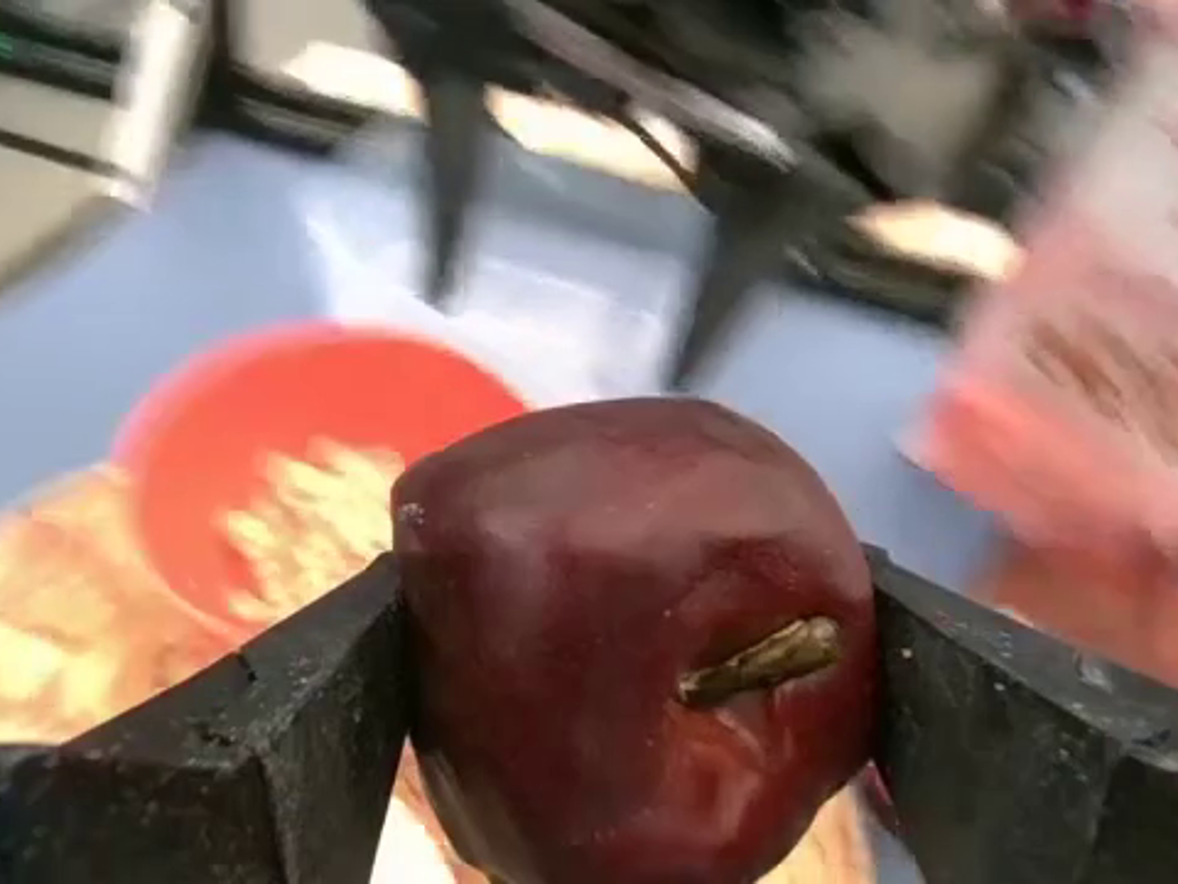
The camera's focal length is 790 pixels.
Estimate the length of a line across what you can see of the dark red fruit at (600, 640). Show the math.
Actual size ≈ 5.2 cm
Opposite edges: (413, 640), (874, 640)
Size in pixels = 874 - 413 = 461 px
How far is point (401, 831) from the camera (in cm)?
24.6
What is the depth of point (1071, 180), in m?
0.319
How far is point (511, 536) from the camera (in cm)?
8.1
